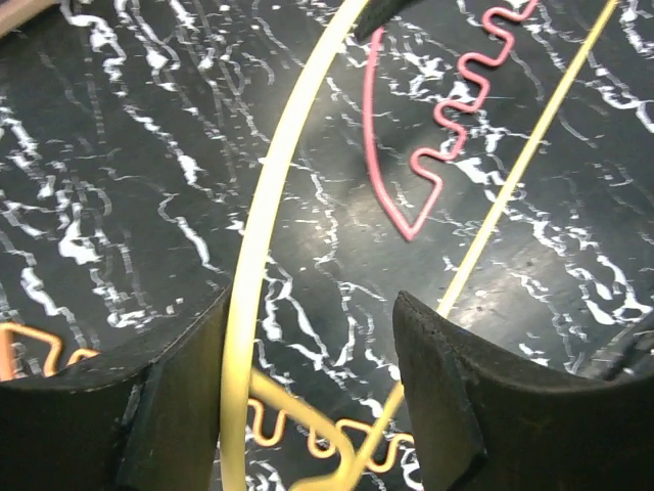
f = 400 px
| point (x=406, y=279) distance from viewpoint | 34.0 cm |
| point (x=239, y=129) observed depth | 36.1 cm |
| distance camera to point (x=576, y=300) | 32.9 cm |
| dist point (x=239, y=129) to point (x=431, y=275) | 21.3 cm |
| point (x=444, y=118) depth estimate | 34.8 cm |
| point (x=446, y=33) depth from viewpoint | 35.6 cm |
